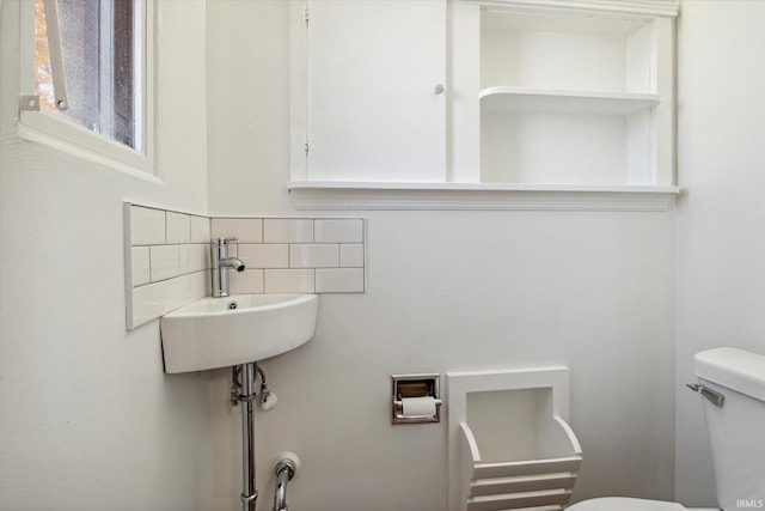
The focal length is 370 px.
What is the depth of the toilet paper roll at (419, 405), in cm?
122.7
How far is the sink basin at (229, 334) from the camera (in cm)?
88.9
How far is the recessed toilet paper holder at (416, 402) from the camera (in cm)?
127.5
